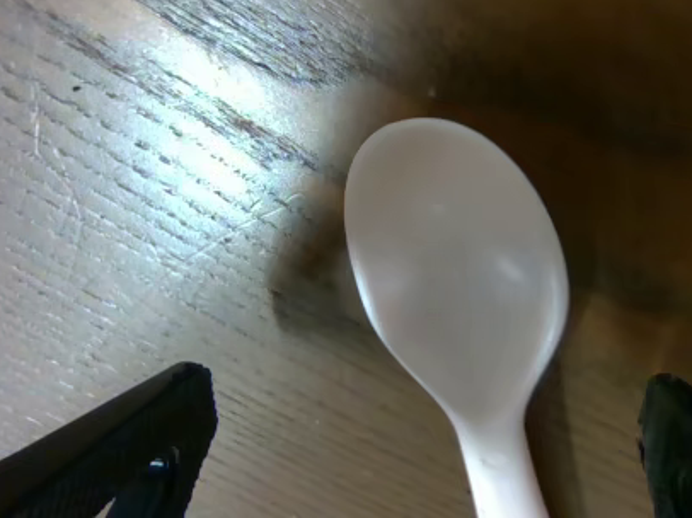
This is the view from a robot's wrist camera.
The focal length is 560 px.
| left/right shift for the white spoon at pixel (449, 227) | 4 millimeters to the right |
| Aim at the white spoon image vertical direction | up |
